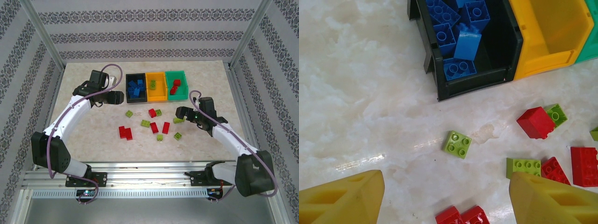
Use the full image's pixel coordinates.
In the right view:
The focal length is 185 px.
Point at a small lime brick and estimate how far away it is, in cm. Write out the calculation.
Position in the image: (456, 144)
Edges: (445, 139), (468, 148)
Apparent span = sqrt((468 - 445)^2 + (148 - 139)^2) = 25 px
Physical span: about 3.4 cm
Distance = focal length * physical span / apparent span = 185 * 3.4 / 25 = 25.2 cm
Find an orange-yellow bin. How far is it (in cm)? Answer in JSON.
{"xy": [542, 60], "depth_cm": 27.7}
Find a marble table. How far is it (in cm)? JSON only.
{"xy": [354, 93], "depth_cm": 25.8}
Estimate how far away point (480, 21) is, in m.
0.264
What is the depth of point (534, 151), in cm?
30.4
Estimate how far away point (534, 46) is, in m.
0.328
